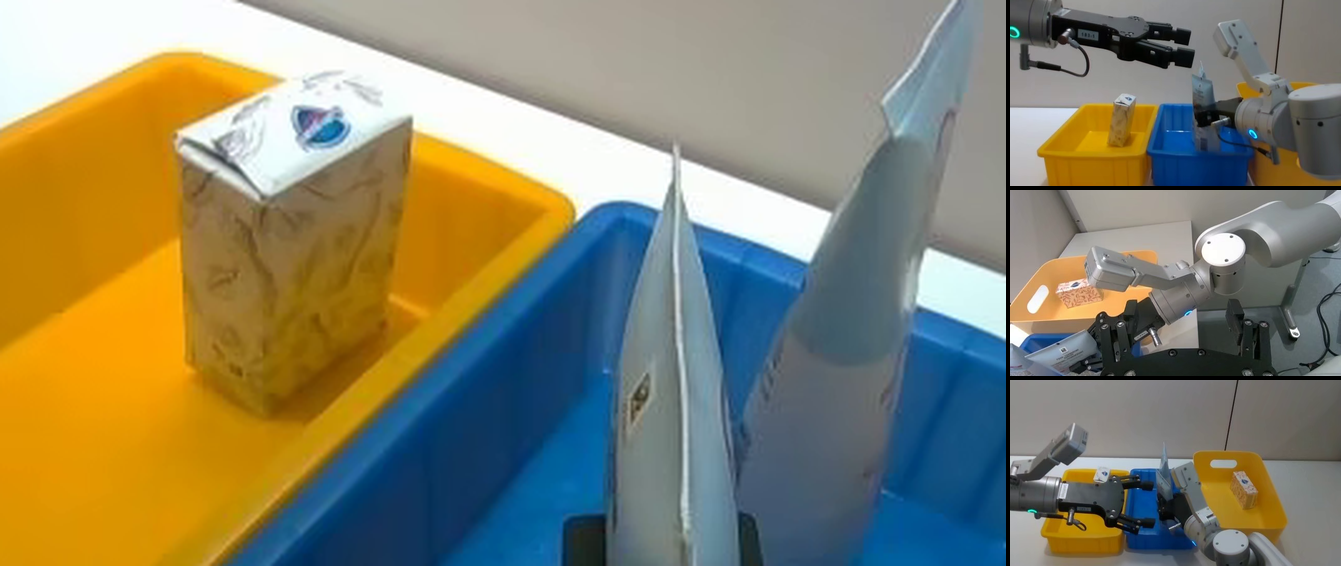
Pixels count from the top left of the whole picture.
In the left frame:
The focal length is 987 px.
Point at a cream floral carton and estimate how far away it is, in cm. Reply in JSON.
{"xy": [288, 233], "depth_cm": 25.6}
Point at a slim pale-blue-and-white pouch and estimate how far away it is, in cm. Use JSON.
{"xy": [668, 511], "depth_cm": 13.5}
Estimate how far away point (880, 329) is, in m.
0.204
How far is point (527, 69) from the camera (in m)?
0.500
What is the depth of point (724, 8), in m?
0.437
